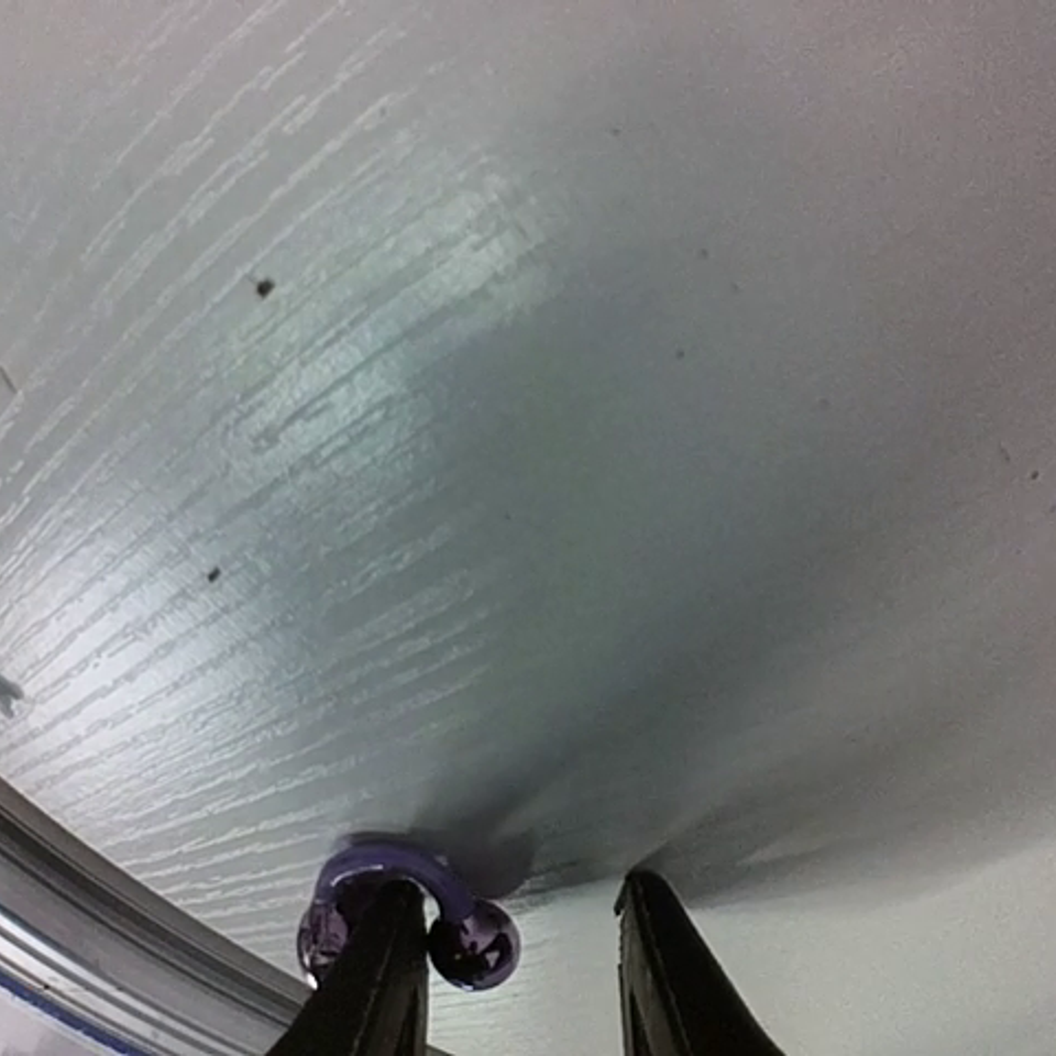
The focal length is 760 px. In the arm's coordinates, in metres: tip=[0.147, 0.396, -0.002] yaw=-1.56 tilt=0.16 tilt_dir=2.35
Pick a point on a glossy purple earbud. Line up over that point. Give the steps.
Glossy purple earbud: pixel (471, 944)
Where the gripper would land: (522, 915)
Offset right in the image ≈ -0.006 m
Offset up in the image ≈ -0.001 m
Image right, in the arm's axes = (cos(yaw), sin(yaw)) = (cos(-1.56), sin(-1.56)) = (0.011, -1.000)
Image up, in the arm's axes = (-sin(yaw), cos(yaw)) = (1.000, 0.011)
Move = offset right × image right + offset up × image up = -0.006 × (0.011, -1.000) + (-0.001) × (1.000, 0.011) = (-0.001, 0.006) m
Goal = tip + move = (0.147, 0.396) + (-0.001, 0.006) = (0.146, 0.402) m
Length of the move = √((-0.001)² + 0.006²) = 0.006 m
Lined up already (within 0.02 m)? 0.006 < 0.02, so yes
